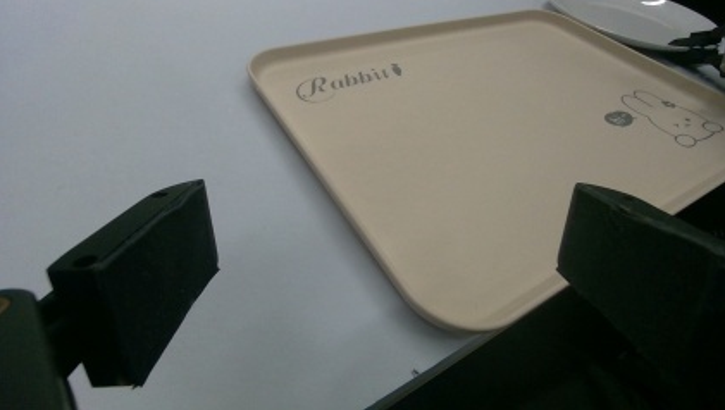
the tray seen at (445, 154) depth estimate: 25.4 centimetres
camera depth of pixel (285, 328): 16.1 centimetres
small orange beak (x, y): small orange beak not visible
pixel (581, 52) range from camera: 39.4 centimetres
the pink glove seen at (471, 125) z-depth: no pink glove in this image
